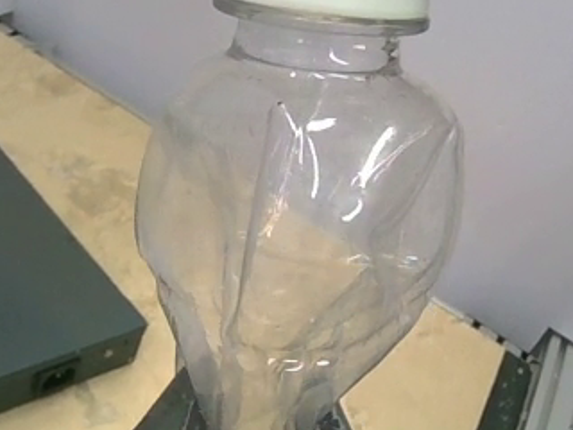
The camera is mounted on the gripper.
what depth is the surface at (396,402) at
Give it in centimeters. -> Looks like 65.6 centimeters.
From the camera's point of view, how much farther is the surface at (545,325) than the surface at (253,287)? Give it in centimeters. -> It's 70.9 centimeters deeper.
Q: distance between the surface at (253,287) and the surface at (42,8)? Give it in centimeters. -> It's about 92.1 centimeters.
